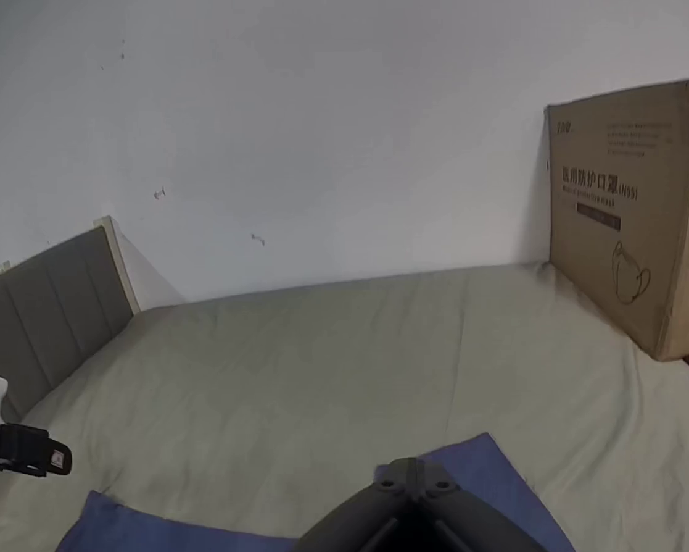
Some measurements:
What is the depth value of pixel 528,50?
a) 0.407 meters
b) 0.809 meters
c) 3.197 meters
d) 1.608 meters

b)

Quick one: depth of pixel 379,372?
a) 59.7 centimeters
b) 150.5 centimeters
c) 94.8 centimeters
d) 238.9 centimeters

a)

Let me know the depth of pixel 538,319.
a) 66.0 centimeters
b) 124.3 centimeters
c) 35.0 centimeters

a)

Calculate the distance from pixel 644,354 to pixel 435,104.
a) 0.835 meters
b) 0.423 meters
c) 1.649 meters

a)

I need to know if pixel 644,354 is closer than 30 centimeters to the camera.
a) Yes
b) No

b)

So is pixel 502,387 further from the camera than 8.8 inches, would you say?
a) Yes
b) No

a)

